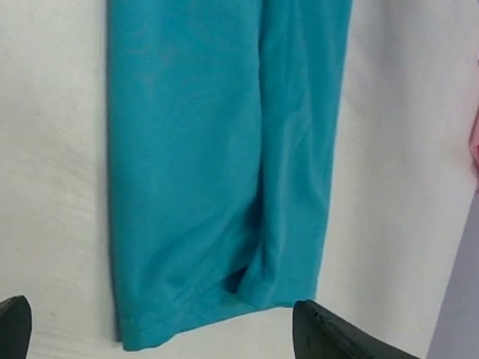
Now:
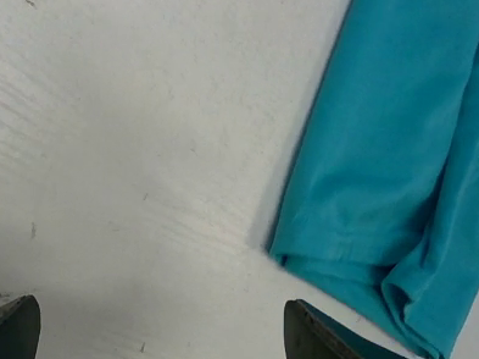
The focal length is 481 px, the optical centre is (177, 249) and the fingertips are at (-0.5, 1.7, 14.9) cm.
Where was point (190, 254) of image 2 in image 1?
[44, 221]
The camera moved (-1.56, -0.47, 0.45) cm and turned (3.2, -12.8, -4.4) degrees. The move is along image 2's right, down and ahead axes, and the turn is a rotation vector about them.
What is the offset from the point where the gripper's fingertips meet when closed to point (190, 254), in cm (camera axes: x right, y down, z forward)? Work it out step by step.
Match in image 1: (44, 221)
Lens distortion: small
With the camera's turn undone = (44, 221) rotated by (-3.2, 12.8, 4.4) degrees = (156, 243)
Shift in x = 156 - 190 = -34 px
Pixels from centre = 156 - 177 = -21 px
Depth = (focal length · move right - pixels from centre · move ahead) / shift = (481 · (-1.56) - (-21) · 0.45) / (-34) = (-750.36 - (-9.45)) / (-34) = -740.91 / (-34) = 21.8 cm
Right of the camera = (x - centre x) · depth / focal length = (190 - 177) · 21.8 / 481 = 0.6 cm
Down from the camera = (y - centre y) · depth / focal length = (254 - 249) · 21.8 / 481 = 0.2 cm
From the fingertips = (right, down, depth) - fingertips = (0.6, 0.2, 21.8) - (-0.5, 1.7, 14.9) = (1.1, -1.5, 6.9) cm
Is that point where the fingertips would close? no
